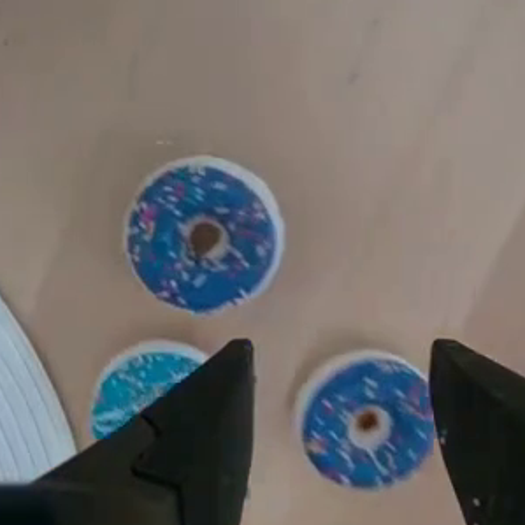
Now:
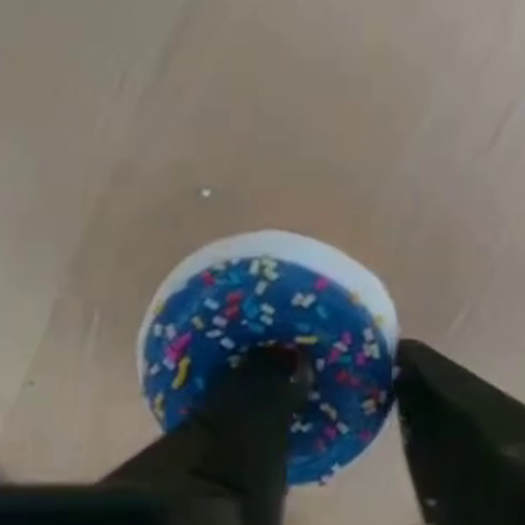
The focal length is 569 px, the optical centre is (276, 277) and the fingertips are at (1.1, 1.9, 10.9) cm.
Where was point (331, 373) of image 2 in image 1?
[238, 232]
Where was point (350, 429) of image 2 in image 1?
[250, 265]
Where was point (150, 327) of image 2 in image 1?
[133, 206]
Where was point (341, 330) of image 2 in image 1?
[238, 203]
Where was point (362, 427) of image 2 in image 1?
[258, 263]
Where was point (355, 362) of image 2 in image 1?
[252, 224]
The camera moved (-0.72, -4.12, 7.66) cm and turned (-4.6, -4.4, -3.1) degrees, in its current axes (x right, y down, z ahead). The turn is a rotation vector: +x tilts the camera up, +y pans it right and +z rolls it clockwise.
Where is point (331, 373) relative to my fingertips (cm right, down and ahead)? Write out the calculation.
Match in image 1: (238, 232)
Lens distortion: small
With the camera's turn undone = (238, 232) rotated by (4.6, 4.4, 3.1) degrees = (285, 185)
Disparity in y = 185 - 373 = -188 px
Pixels from centre = 185 - 277 = -92 px
Depth = (focal length × move down - pixels from centre × move ahead) / disparity = (569 × (-4.12) - (-92) × 7.66) / (-188) = (-2344.28 - (-704.72)) / (-188) = -1639.56 / (-188) = 8.7 cm
Right of the camera = (x - centre x) × depth / focal length = (331 - 276) × 8.7 / 569 = 0.8 cm
Down from the camera = (y - centre y) × depth / focal length = (373 - 277) × 8.7 / 569 = 1.5 cm
Offset = (right, down, depth) - fingertips = (0.8, 1.5, 8.7) - (1.1, 1.9, 10.9) = (-0.3, -0.4, -2.2) cm
Between the fingers? maybe
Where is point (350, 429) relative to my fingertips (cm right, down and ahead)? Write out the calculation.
Match in image 1: (250, 265)
Lens distortion: small
With the camera's turn undone = (250, 265) rotated by (4.6, 4.4, 3.1) degrees = (296, 219)
Disparity in y = 219 - 429 = -210 px
Pixels from centre = 219 - 277 = -58 px
Depth = (focal length × move down - pixels from centre × move ahead) / disparity = (569 × (-4.12) - (-58) × 7.66) / (-210) = (-2344.28 - (-444.28)) / (-210) = -1900 / (-210) = 9.0 cm
Right of the camera = (x - centre x) × depth / focal length = (350 - 276) × 9.0 / 569 = 1.2 cm
Down from the camera = (y - centre y) × depth / focal length = (429 - 277) × 9.0 / 569 = 2.4 cm
Offset = (right, down, depth) - fingertips = (1.2, 2.4, 9.0) - (1.1, 1.9, 10.9) = (0.1, 0.5, -1.9) cm
Between the fingers? yes
